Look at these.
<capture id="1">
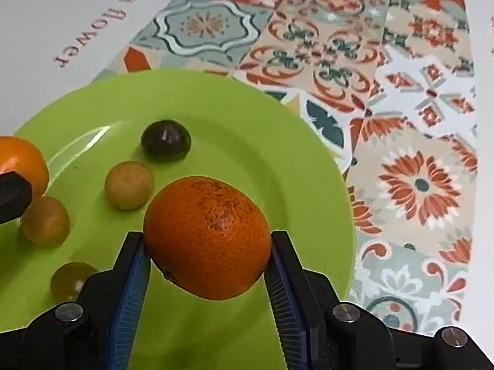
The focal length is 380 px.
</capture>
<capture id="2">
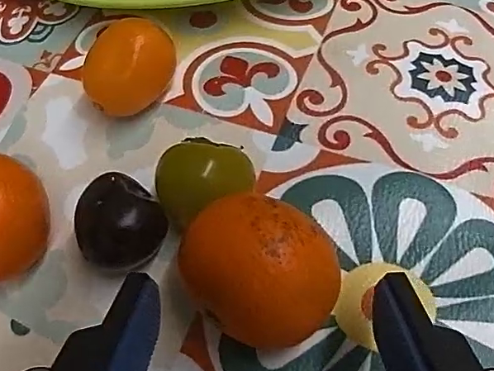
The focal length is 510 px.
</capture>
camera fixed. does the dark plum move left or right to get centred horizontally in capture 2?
right
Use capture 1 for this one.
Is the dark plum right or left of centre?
left
